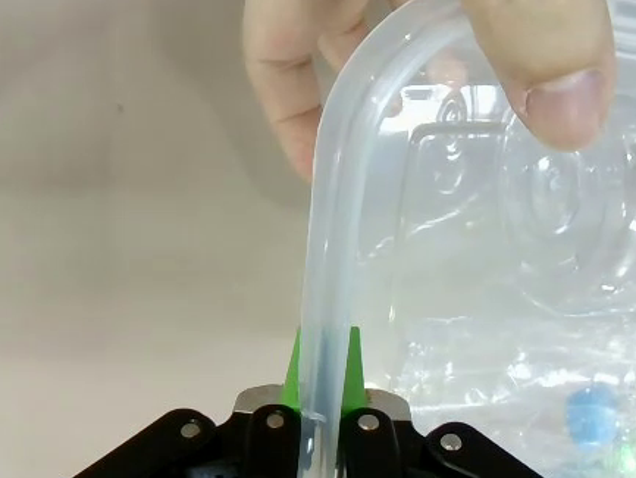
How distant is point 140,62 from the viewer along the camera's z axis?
22.6cm

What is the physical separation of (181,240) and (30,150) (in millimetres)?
93

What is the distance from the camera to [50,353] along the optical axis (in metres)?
0.304

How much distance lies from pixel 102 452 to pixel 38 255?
0.581ft

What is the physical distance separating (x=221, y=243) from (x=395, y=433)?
0.190m

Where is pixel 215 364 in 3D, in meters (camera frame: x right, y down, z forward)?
(-0.064, 0.079, 0.325)

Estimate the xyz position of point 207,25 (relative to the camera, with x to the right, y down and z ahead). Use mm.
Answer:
(-49, -96, 223)

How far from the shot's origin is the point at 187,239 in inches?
10.90

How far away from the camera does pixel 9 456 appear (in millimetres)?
352

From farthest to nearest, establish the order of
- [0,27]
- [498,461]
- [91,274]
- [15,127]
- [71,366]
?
[71,366] → [91,274] → [15,127] → [0,27] → [498,461]

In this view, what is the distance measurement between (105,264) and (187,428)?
19.5 cm

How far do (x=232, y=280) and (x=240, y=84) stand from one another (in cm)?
11.0

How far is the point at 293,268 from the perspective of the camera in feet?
0.971

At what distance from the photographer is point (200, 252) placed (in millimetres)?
282

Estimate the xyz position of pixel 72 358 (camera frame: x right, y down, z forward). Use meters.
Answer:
(-0.155, 0.076, 0.307)

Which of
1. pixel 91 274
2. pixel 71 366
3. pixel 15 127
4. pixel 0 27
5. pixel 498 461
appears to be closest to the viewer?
pixel 498 461

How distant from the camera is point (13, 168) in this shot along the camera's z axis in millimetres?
241

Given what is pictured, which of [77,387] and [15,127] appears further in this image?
[77,387]

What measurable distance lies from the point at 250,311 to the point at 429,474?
0.702 feet

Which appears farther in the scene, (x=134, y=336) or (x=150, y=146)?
(x=134, y=336)

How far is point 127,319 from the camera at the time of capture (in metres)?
0.298

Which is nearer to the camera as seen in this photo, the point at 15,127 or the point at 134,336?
the point at 15,127

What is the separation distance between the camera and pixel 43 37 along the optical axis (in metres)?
0.211
